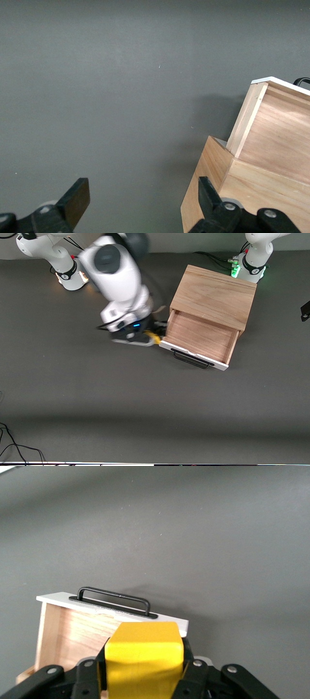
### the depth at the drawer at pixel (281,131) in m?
0.442

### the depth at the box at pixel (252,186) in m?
0.369

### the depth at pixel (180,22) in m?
0.529

